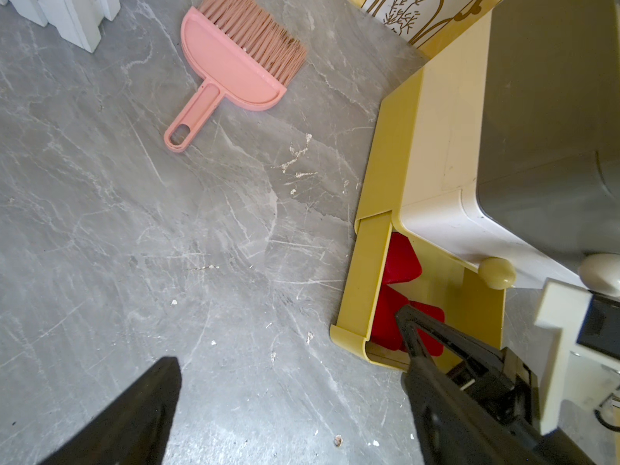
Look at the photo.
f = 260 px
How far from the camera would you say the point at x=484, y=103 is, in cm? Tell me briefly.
Roughly 21.9 centimeters.
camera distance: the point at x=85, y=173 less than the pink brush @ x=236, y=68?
Yes
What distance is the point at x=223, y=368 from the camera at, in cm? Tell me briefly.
23.7 centimeters from the camera.
